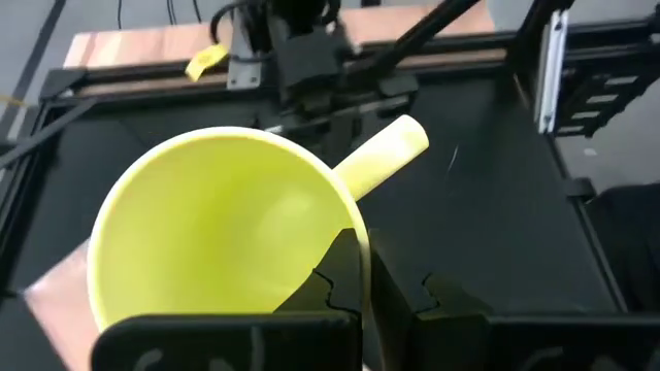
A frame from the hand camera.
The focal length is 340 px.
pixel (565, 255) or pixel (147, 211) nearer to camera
Pixel (147, 211)
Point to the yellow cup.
(223, 227)
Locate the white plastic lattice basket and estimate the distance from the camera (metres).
No white plastic lattice basket visible
